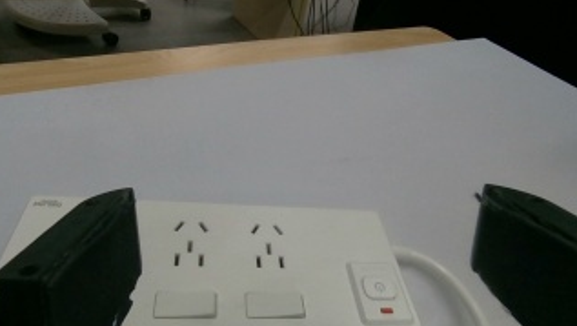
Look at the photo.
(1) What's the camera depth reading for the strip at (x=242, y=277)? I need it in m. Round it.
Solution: The strip at (x=242, y=277) lies at roughly 0.20 m from the camera.
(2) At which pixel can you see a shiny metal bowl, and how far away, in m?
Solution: I don't see any shiny metal bowl in this image.
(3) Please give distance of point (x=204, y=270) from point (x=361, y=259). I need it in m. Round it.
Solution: The segment joining point (x=204, y=270) and point (x=361, y=259) has a length of 0.09 m.
